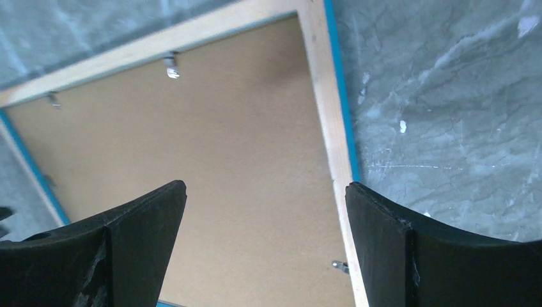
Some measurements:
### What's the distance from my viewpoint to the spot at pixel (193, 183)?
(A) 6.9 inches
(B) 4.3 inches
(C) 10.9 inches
C

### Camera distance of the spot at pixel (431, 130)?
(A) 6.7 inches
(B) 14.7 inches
A

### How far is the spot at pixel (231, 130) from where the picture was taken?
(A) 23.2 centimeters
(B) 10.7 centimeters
A

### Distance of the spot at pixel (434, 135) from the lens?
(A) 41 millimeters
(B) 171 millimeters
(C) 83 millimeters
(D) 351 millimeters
B

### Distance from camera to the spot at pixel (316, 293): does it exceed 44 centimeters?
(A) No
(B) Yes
A

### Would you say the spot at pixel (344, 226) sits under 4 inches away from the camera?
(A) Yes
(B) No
B

